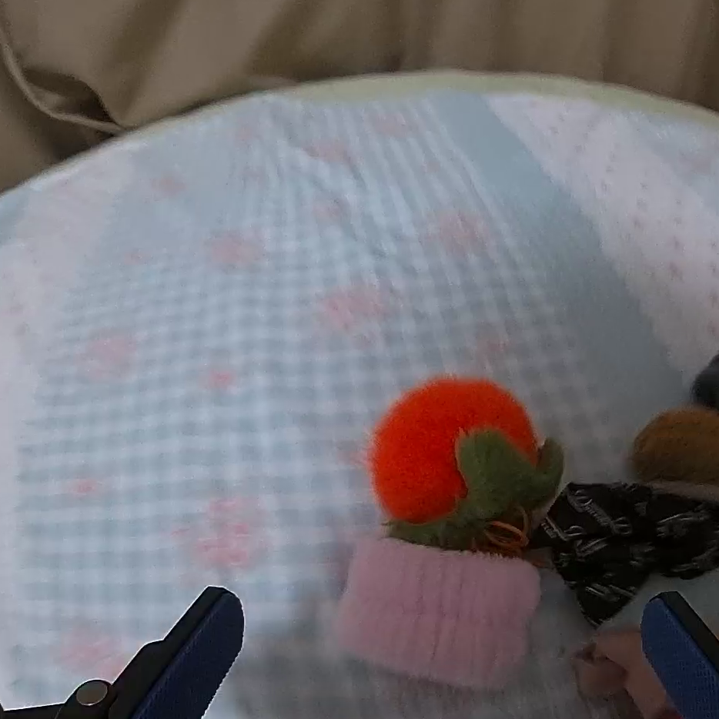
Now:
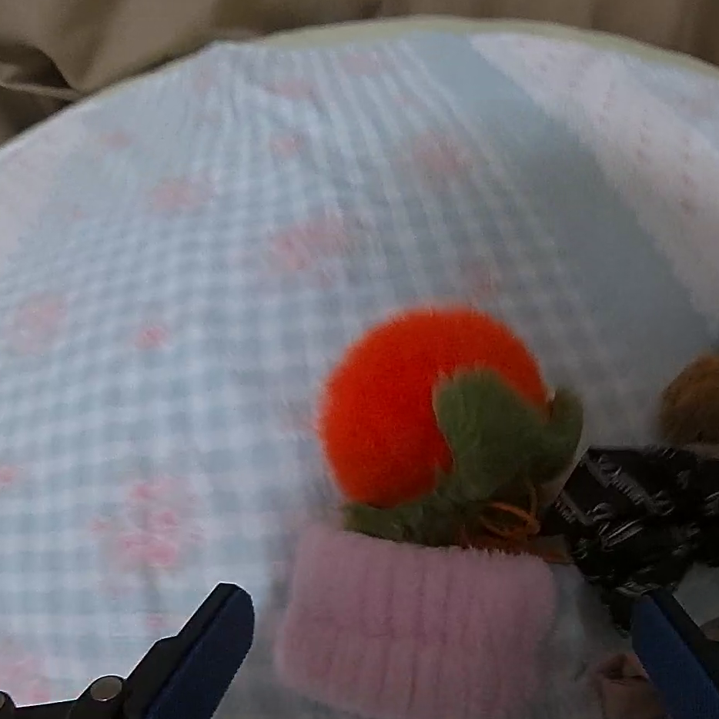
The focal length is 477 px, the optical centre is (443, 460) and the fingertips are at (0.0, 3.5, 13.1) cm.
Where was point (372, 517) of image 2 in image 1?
[409, 529]
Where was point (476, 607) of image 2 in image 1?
[482, 595]
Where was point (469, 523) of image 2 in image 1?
[477, 535]
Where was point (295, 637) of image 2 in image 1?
[350, 613]
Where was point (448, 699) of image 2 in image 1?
[460, 658]
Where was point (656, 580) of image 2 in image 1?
[617, 583]
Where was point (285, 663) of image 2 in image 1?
[342, 633]
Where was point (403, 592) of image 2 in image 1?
[430, 582]
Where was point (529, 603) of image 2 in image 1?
[520, 595]
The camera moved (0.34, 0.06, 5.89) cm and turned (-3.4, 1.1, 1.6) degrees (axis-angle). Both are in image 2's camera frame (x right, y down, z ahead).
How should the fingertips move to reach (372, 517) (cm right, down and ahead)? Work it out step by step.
Match in image 1: (409, 529)
Lens distortion: small
Corrected for the turn = (409, 529) rotated by (3.4, -1.1, -1.6) degrees = (402, 501)
Shift in x = 402 - 372 = 30 px
Pixels from centre = 402 - 443 = -41 px
Depth = (focal length · move right - pixels from centre · move ahead) / shift = (477 · 0.34 - (-41) · 5.89) / 30 = (162.18 - (-241.49)) / 30 = 403.67 / 30 = 13.5 cm
Right of the camera = (x - centre x) · depth / focal length = (372 - 443) · 13.5 / 477 = -2.0 cm
Down from the camera = (y - centre y) · depth / focal length = (517 - 460) · 13.5 / 477 = 1.6 cm
From the fingertips = (right, down, depth) - fingertips = (-2.0, 1.6, 13.5) - (0.0, 3.5, 13.1) = (-2.0, -1.9, 0.4) cm
If I closed now, would that point be between the fingertips? maybe
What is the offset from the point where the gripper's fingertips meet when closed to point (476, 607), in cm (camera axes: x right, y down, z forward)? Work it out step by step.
Match in image 1: (482, 595)
Lens distortion: small
Corrected for the turn = (482, 595) rotated by (3.4, -1.1, -1.6) degrees = (476, 564)
Shift in y = 564 - 607 = -43 px
Pixels from centre = 564 - 460 = 104 px
Depth = (focal length · move down - pixels from centre · move ahead) / shift = (477 · 0.06 - 104 · 5.89) / (-43) = (28.62 - 612.56) / (-43) = -583.94 / (-43) = 13.6 cm
Right of the camera ≈ 1.0 cm
Down from the camera ≈ 4.4 cm
From the fingertips = (right, down, depth) - fingertips = (1.0, 4.4, 13.6) - (0.0, 3.5, 13.1) = (1.0, 0.9, 0.5) cm
If I closed now, would that point be between the fingertips? yes
